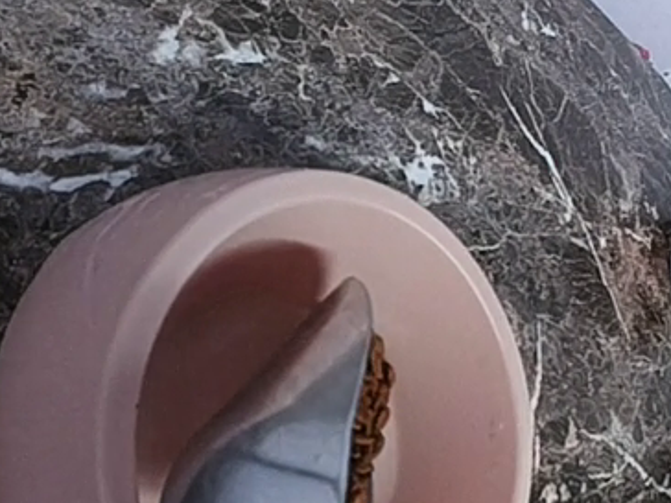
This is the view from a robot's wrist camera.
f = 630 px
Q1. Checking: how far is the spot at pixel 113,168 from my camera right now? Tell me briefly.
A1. Relative to the camera, the spot at pixel 113,168 sits at a depth of 17.4cm.

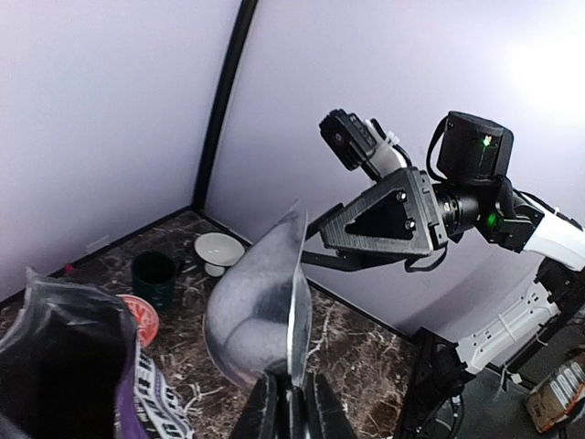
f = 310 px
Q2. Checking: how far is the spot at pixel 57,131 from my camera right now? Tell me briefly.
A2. Relative to the camera, the spot at pixel 57,131 sits at a depth of 42.6cm.

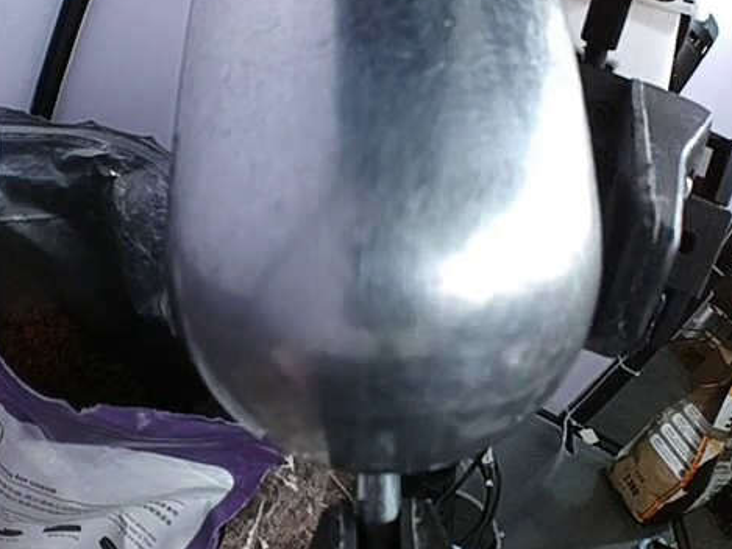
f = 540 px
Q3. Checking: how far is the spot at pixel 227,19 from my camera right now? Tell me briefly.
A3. Relative to the camera, the spot at pixel 227,19 sits at a depth of 6.4cm.

